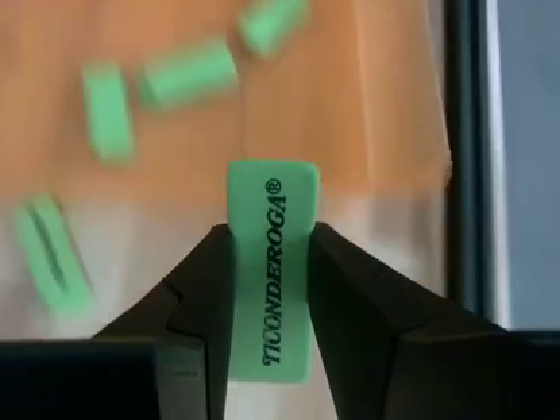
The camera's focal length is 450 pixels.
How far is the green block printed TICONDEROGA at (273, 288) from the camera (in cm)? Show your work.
Real size ≈ 5.4 cm
Opposite edges: (273, 161), (273, 381)
Size in the image = 381 - 161 = 220 px
Depth = focal length · real size / size in the image = 450 · 5.4 / 220 = 11.0 cm
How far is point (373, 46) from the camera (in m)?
0.293
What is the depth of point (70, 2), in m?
0.273
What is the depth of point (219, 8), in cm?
28.4
